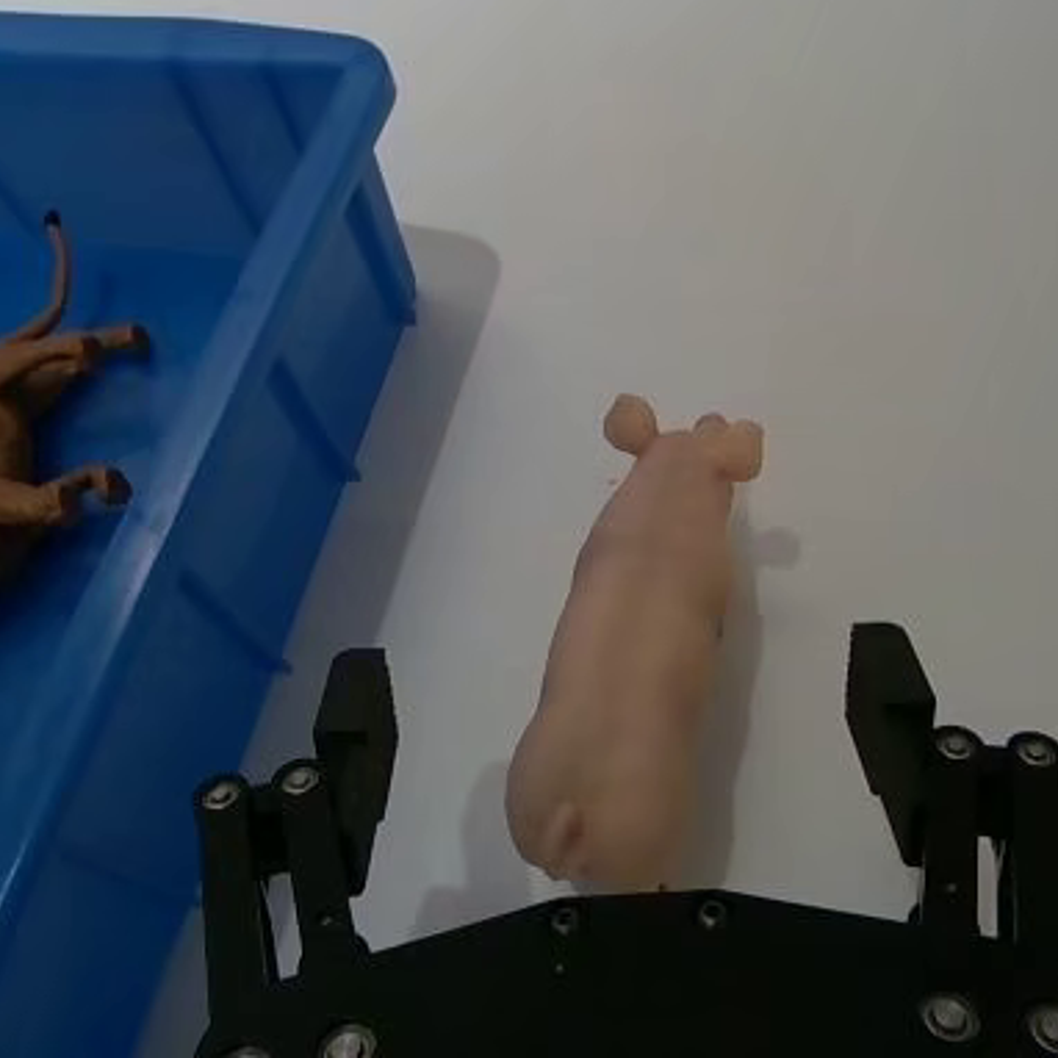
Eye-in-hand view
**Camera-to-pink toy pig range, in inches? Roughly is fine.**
7 inches

